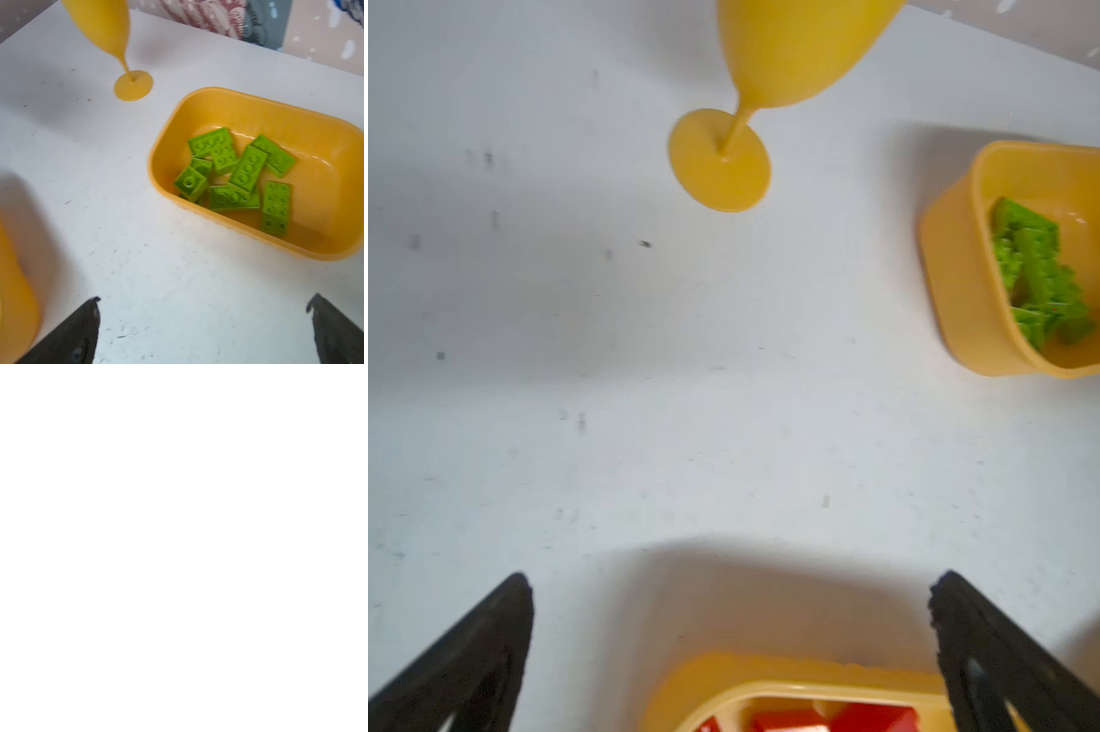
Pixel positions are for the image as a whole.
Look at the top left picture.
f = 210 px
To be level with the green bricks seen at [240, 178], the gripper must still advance 190 mm.
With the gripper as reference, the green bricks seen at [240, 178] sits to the right.
